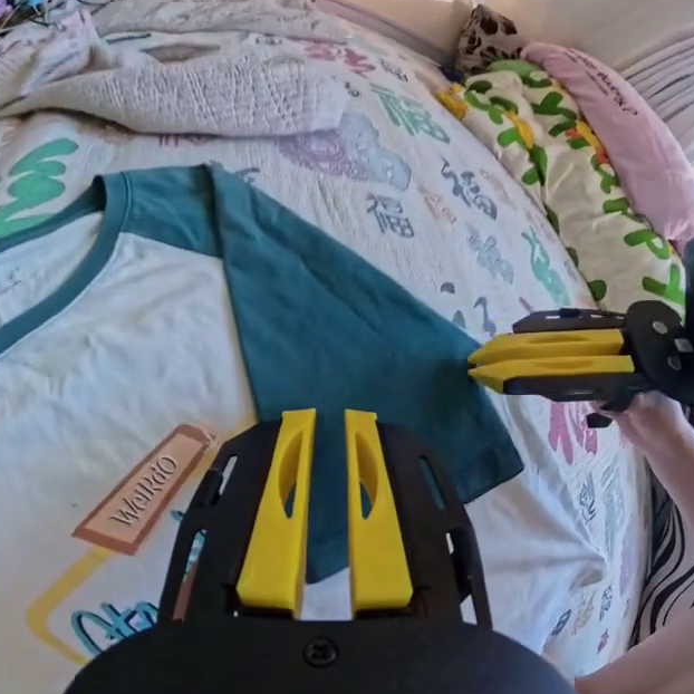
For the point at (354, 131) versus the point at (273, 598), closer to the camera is the point at (273, 598).
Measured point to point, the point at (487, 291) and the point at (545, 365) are 6.1 inches apart.
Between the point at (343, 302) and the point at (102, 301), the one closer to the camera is the point at (102, 301).
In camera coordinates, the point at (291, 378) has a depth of 6.8 inches.
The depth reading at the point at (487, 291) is 12.4 inches.
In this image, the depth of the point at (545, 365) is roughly 7.0 inches.
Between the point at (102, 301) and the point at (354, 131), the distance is 13.0 inches.
